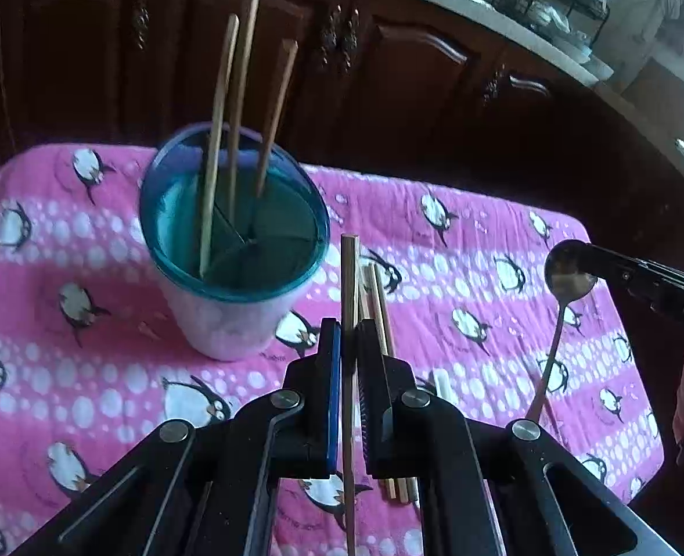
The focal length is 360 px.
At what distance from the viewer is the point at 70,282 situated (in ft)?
0.80

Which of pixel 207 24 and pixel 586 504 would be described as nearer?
pixel 586 504

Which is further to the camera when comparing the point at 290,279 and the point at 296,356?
the point at 296,356

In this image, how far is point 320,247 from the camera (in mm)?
217

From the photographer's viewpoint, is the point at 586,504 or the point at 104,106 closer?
the point at 586,504

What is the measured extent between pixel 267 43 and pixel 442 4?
37.9cm

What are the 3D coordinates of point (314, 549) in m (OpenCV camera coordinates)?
(-0.019, 0.190, 0.196)

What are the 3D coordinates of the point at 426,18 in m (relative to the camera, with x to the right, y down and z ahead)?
(0.181, -0.548, 0.600)

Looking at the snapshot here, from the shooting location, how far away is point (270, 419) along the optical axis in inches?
2.90

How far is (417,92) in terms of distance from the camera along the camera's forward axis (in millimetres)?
761

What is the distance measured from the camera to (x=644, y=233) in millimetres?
693

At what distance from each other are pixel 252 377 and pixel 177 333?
0.07m

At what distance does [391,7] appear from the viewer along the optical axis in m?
0.57

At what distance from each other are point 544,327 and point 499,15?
681 mm

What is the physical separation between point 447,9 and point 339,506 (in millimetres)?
840

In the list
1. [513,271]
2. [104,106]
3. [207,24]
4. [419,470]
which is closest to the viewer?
[419,470]

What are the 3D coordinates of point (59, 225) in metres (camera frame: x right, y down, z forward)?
(-0.263, -0.042, 0.254)

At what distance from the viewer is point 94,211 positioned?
0.27 metres

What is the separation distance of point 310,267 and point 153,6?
2.169 ft

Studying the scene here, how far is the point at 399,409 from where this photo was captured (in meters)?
0.08

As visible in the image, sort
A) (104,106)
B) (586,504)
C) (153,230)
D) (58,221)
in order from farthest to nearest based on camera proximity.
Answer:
1. (104,106)
2. (58,221)
3. (153,230)
4. (586,504)

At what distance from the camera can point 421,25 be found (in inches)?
24.21

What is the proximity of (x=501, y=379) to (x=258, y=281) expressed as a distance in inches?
10.55
